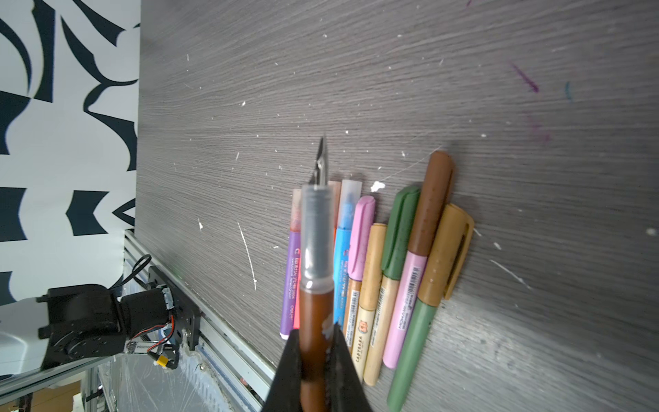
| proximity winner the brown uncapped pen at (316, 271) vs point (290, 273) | the brown uncapped pen at (316, 271) |
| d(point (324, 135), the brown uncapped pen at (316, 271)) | 0.147 m |
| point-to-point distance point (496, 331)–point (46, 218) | 0.768 m |
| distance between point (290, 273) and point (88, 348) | 0.296 m |
